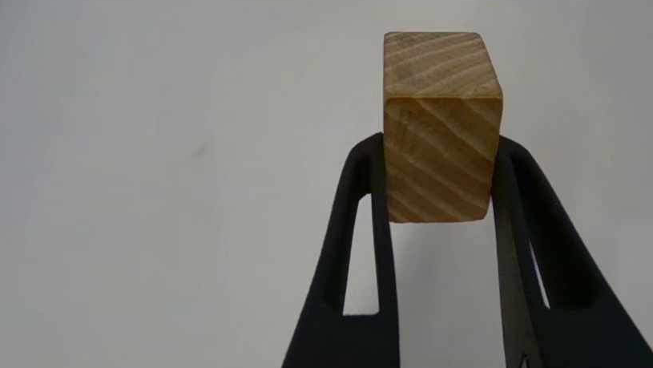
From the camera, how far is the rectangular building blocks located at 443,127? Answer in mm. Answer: 111
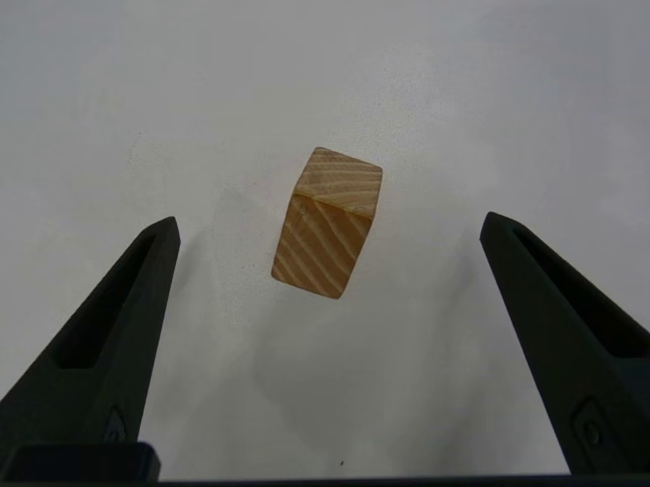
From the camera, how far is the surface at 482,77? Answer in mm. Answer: 163
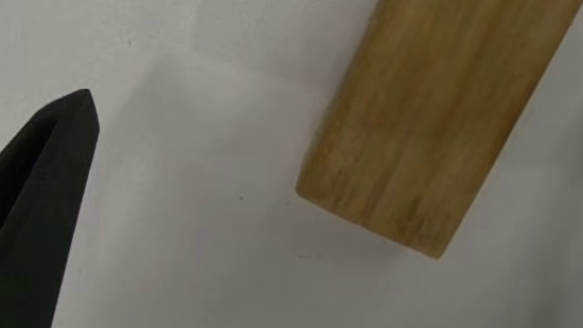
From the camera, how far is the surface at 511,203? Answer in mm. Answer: 147
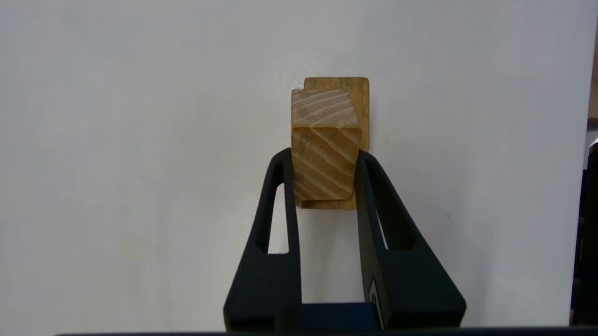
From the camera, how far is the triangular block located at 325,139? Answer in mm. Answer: 114
